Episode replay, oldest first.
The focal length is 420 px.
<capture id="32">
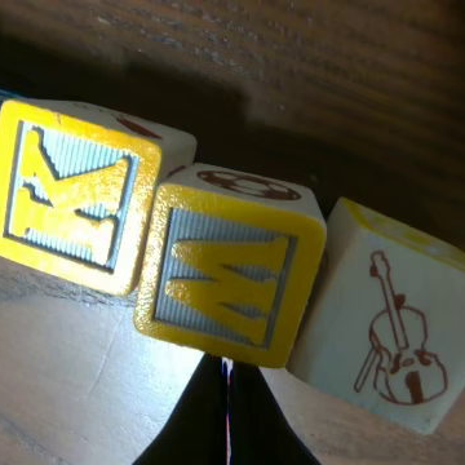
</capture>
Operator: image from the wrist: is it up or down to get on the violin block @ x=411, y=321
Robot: up
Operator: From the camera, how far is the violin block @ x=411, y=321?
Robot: 70 mm
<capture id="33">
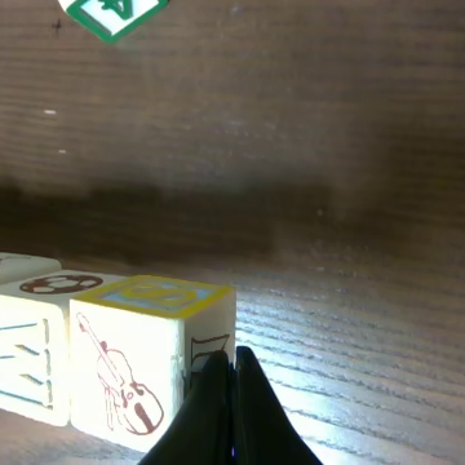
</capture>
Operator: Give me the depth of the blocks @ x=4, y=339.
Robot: 99 mm
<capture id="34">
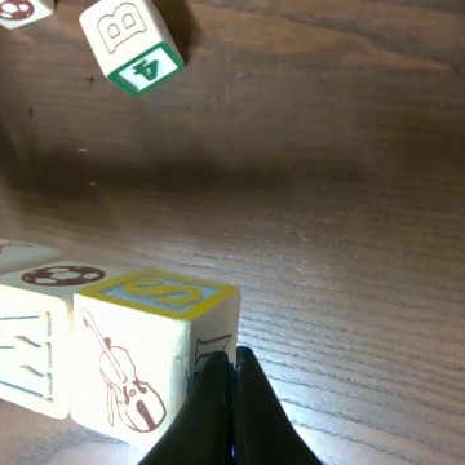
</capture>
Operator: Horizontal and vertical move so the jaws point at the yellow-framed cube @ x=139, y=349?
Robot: left by 16 mm, up by 15 mm
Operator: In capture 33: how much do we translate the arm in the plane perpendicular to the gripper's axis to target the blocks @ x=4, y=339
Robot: left by 51 mm, up by 7 mm
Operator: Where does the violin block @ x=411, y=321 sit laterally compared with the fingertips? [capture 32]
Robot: right by 33 mm
